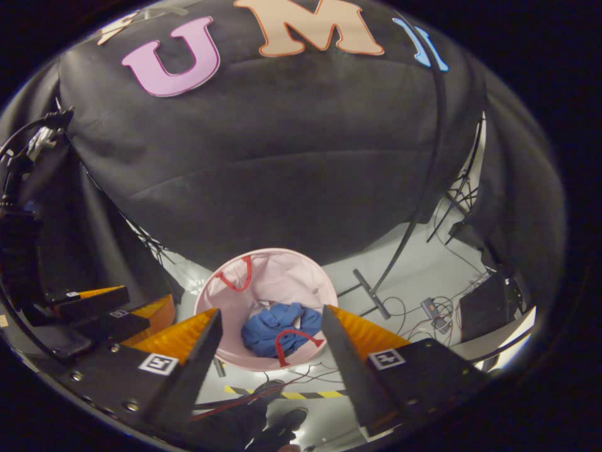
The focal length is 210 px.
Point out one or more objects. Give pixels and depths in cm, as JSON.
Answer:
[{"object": "blue garment", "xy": [269, 329], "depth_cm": 63.7}]

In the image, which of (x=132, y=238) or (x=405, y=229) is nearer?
(x=132, y=238)

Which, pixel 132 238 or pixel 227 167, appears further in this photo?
pixel 132 238

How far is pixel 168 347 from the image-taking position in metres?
0.073

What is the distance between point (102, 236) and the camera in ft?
1.580

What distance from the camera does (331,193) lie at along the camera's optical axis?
67.7 centimetres

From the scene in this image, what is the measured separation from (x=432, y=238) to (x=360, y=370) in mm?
1310

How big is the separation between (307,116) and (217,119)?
241 millimetres

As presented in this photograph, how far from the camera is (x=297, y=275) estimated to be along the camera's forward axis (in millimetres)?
624

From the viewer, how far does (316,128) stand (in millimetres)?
493

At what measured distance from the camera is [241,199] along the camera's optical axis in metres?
0.642

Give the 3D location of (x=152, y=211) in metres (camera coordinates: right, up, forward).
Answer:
(-0.531, 0.065, 0.584)

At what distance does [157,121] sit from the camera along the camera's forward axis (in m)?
0.383

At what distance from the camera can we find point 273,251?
0.583 meters

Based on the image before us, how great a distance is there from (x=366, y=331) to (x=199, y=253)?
34.02 inches

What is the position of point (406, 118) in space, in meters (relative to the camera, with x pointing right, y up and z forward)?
(0.336, 0.363, 0.468)

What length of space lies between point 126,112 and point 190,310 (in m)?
1.092

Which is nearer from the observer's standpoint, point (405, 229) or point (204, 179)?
point (204, 179)
